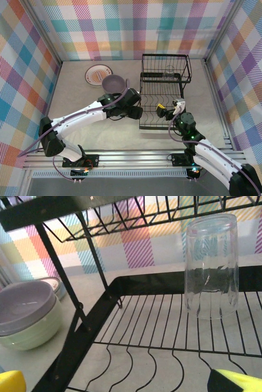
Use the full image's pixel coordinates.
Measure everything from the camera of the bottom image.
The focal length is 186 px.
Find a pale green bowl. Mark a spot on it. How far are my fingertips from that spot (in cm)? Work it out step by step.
Where the fingertips would meet: pixel (116, 379), depth ≈ 9.3 cm
Pale green bowl: pixel (35, 330), depth ≈ 35.2 cm
Forward = object depth − fingertip depth = 35.2 − 9.3 = 25.9 cm
Right of the fingertips ≈ -15.0 cm
Down from the fingertips ≈ 0.5 cm
Straight-line distance = √(forward² + right² + down²) = √(25.9² + (-15.0)² + 0.5²) = 29.9 cm
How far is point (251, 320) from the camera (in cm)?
30.2
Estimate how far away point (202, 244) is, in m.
0.250
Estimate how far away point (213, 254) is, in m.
0.252
